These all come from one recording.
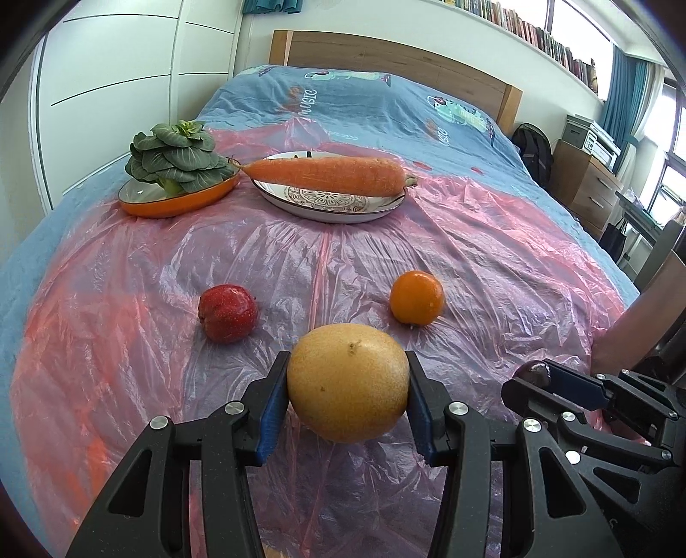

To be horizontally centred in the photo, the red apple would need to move right.
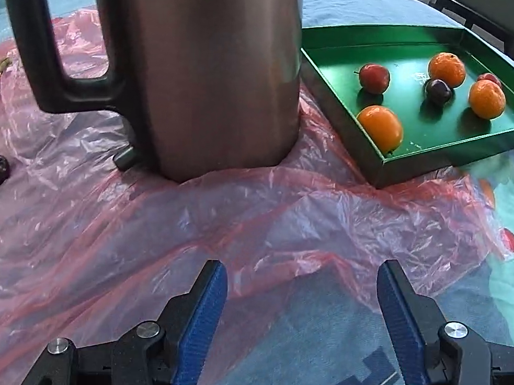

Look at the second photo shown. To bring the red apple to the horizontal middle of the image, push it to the left.
